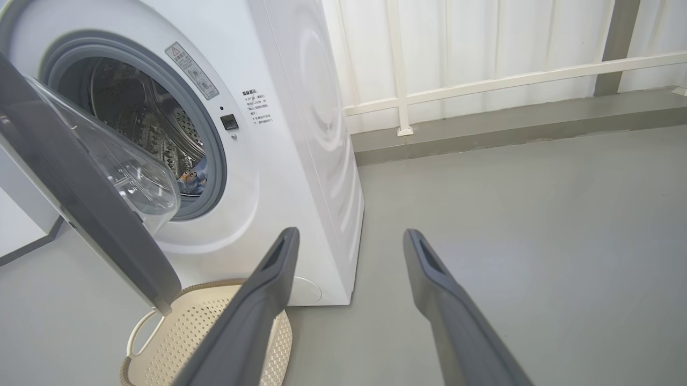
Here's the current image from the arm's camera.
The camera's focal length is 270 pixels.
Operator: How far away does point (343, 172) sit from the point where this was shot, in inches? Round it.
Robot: 25 inches.
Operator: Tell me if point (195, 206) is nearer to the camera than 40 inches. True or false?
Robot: True.
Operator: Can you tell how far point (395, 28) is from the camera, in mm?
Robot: 946 millimeters.
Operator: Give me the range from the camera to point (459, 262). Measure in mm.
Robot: 621 millimeters.
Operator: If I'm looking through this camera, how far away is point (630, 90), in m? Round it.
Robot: 1.05 meters.
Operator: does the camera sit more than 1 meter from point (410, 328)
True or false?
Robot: False.
